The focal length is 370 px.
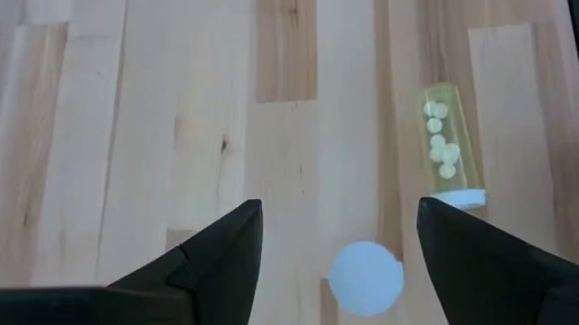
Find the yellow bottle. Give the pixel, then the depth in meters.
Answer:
(445,148), 0.189 meters

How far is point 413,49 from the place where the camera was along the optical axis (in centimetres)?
20.8

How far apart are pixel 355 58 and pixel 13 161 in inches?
9.20

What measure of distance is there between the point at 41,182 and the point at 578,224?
12.17 inches

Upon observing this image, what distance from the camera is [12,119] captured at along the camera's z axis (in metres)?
0.26

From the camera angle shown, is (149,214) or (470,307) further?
(149,214)

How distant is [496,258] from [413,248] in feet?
0.41

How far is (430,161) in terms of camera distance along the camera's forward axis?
0.632ft

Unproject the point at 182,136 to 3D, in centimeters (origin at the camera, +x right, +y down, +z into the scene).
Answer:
(-6.5, -1.6, 22.9)

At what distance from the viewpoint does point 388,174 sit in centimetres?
19.8

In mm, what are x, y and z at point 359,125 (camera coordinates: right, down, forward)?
(40, -21, 207)

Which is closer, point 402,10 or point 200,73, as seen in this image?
point 402,10

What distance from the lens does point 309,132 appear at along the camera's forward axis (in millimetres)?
212

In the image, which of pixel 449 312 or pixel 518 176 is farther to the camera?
pixel 518 176

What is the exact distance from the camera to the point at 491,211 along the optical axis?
0.601ft

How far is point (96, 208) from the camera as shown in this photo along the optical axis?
0.764 ft

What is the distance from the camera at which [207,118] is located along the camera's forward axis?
0.748ft

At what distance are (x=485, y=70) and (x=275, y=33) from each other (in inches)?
4.91
